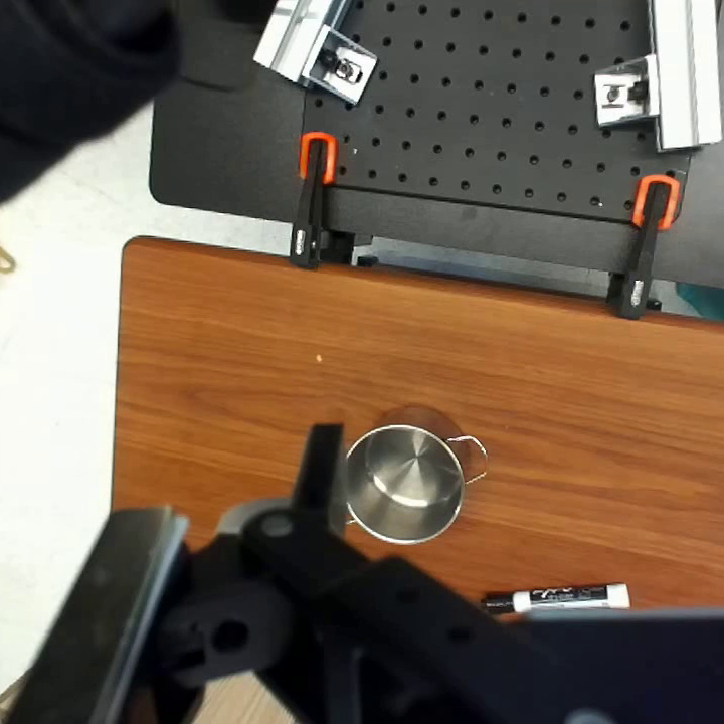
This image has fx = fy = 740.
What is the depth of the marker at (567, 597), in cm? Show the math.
Physical size ≈ 12.3 cm
Edge pixels: (482, 602), (628, 595)
Size in pixels = √((628 - 482)² + (602 - 595)²) = 146 px
Distance from the camera = focal length × physical size / size in pixels = 740 × 12.3 / 146 = 62.3 cm
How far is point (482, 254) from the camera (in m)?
0.615
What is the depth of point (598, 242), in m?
0.554
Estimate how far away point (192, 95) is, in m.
0.613
